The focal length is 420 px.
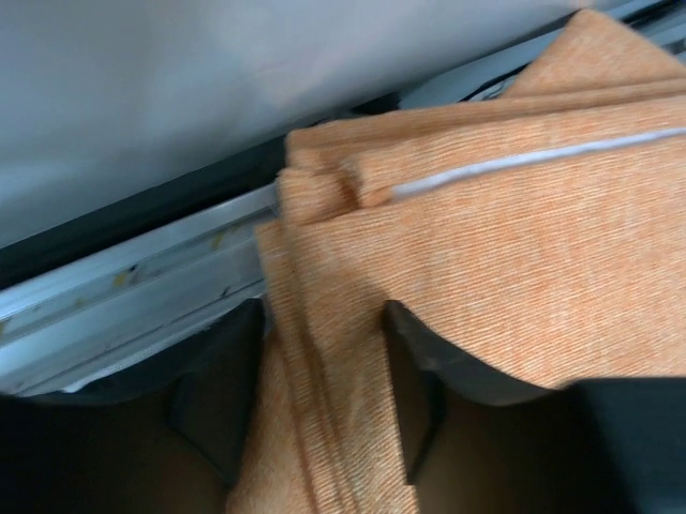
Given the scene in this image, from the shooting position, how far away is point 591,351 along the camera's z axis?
174 mm

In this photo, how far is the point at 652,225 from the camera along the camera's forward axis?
19.1 centimetres

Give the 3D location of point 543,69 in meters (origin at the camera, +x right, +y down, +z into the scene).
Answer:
(0.094, -0.092, 0.198)

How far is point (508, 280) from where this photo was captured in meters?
0.164

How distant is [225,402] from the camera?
10.1 cm

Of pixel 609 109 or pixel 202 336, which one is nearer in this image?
pixel 202 336

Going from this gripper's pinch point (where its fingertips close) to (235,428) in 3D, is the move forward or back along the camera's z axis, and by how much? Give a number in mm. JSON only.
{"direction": "back", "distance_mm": 40}

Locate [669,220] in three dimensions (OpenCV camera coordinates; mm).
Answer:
(151, -20, 194)

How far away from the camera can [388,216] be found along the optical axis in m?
0.151

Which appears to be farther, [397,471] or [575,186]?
[575,186]

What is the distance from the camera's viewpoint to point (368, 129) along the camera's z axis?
164 millimetres

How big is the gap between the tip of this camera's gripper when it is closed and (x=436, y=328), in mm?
40

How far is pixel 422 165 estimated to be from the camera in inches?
6.20

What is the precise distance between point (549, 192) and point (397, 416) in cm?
11.7

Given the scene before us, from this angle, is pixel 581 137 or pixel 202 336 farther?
pixel 581 137

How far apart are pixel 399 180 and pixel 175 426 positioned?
0.113m

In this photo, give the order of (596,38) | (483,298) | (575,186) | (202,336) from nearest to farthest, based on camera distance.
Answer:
1. (202,336)
2. (483,298)
3. (575,186)
4. (596,38)

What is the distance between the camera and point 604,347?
0.578ft

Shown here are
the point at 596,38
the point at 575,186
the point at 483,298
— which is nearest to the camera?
the point at 483,298

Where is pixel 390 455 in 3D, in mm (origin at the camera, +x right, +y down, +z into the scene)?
(15, 64, 138)

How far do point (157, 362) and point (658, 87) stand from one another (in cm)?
25.9

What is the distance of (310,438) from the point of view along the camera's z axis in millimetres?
132

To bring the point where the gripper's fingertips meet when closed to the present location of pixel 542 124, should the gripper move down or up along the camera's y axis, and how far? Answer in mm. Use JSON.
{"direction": "up", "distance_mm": 75}

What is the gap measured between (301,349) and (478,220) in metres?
0.084

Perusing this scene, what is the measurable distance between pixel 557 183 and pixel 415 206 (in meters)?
0.071

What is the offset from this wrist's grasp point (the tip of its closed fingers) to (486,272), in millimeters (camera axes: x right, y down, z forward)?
(60, -13, 11)

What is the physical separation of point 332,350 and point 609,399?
107 mm
